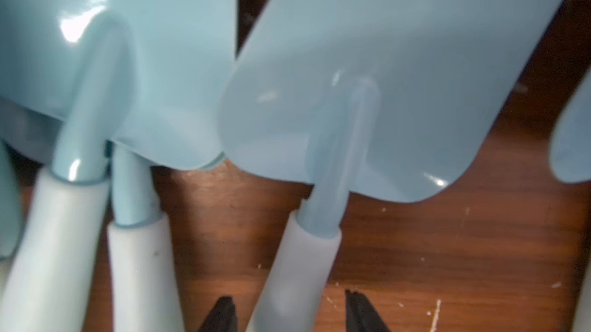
1. In this image, is the shovel @ (x=414, y=1) less than 8.5 inches from the tips of the fingers?
yep
